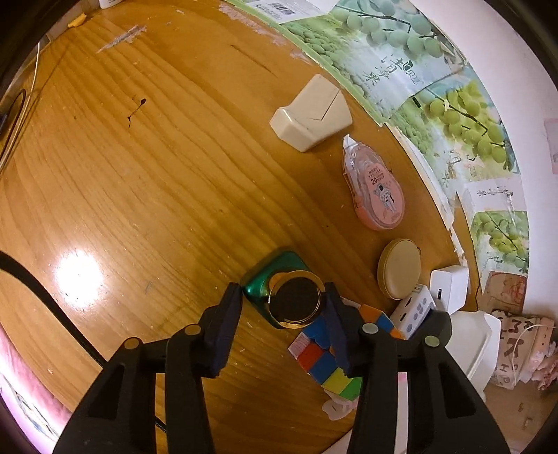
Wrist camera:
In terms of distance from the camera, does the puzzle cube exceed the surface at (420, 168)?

no

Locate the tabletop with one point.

(157, 174)

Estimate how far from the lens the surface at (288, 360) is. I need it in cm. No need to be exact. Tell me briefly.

It's 15 centimetres away.

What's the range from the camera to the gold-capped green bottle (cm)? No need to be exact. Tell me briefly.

Approximately 10 centimetres.

